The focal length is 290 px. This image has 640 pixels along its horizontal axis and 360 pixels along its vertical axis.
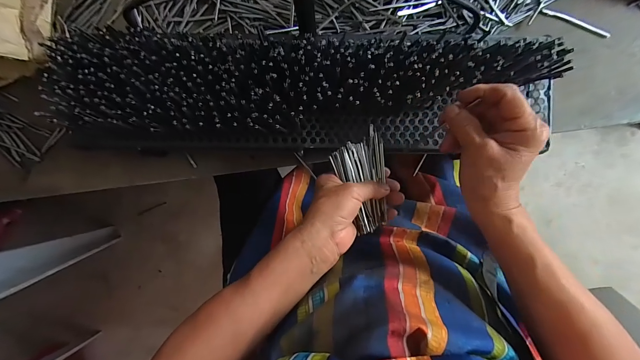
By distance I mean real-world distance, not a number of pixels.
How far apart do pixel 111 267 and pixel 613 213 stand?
164.4cm

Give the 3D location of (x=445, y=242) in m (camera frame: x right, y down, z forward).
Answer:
(0.169, 0.085, 0.388)

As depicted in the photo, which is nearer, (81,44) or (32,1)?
(81,44)

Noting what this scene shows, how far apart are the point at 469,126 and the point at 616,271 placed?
1156 mm

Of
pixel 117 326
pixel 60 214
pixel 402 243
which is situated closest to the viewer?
pixel 402 243

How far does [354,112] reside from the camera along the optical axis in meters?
0.37

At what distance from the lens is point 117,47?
1.070 ft

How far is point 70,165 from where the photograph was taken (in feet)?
1.46

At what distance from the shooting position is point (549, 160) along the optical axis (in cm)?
93.0

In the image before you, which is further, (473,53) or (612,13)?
(612,13)

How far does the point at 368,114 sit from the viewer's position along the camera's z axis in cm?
37.2

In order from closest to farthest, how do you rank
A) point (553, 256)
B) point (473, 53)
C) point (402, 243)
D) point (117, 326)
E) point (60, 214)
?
point (553, 256) → point (473, 53) → point (402, 243) → point (117, 326) → point (60, 214)

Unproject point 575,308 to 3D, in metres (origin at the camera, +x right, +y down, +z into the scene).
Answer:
(0.225, 0.113, 0.254)

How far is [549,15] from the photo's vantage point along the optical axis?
0.42m

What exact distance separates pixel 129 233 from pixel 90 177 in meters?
0.63

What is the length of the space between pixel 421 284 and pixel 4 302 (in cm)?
109.7

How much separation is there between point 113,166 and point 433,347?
49.1 cm

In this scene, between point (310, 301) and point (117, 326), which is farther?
point (117, 326)

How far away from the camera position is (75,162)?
44.2cm

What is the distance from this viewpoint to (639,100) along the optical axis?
16.93 inches

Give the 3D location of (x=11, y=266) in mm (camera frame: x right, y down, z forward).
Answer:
(-696, 196, 649)

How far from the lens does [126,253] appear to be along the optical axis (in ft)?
3.11

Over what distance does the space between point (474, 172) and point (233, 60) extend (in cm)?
27.7
